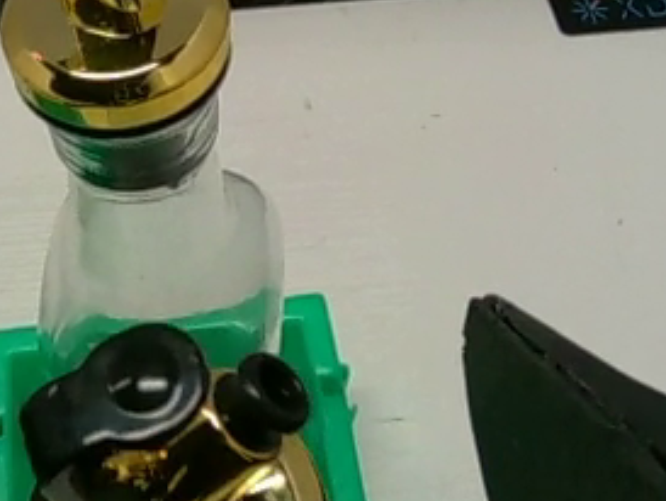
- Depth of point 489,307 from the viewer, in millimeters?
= 144
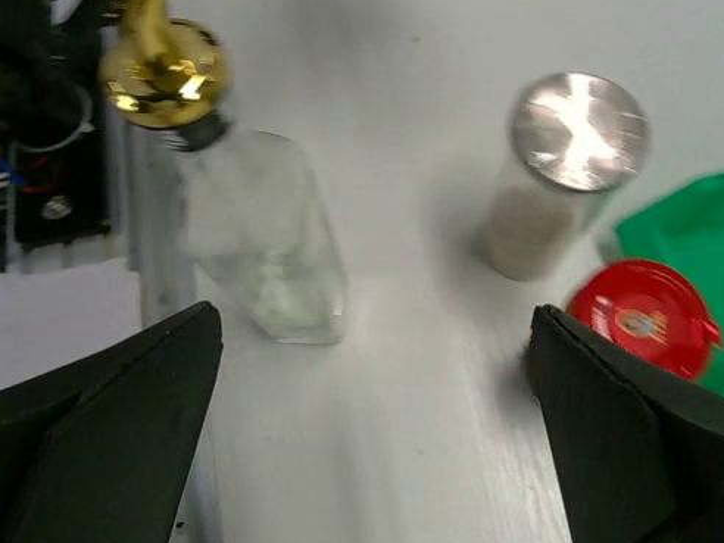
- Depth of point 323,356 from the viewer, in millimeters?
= 404
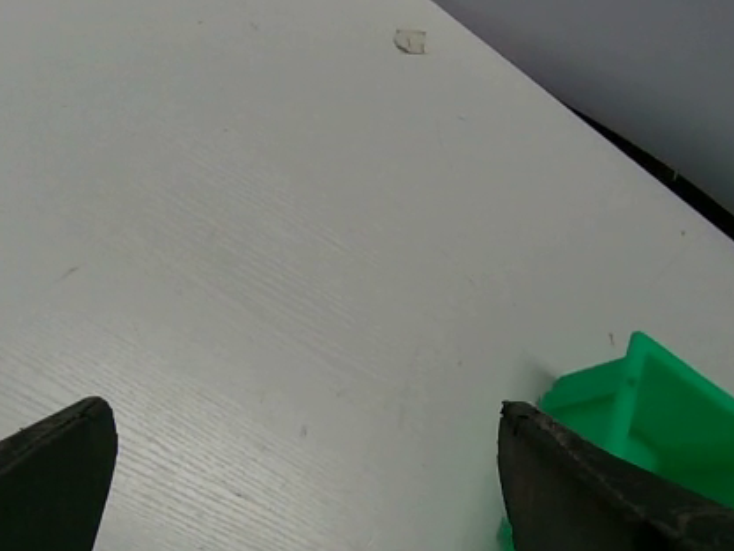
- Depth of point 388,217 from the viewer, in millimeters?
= 466
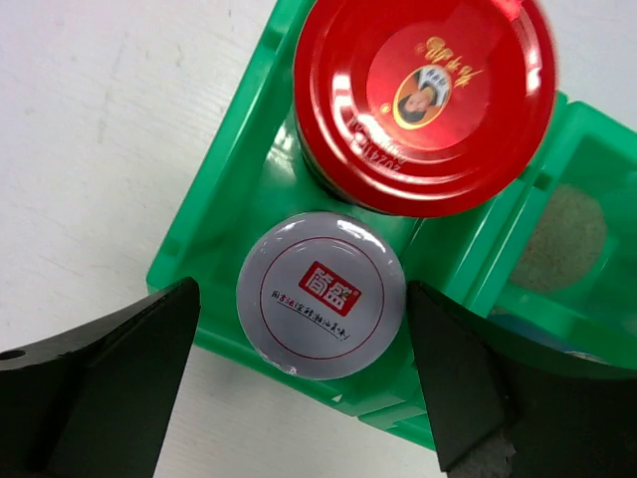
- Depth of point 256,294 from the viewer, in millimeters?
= 141
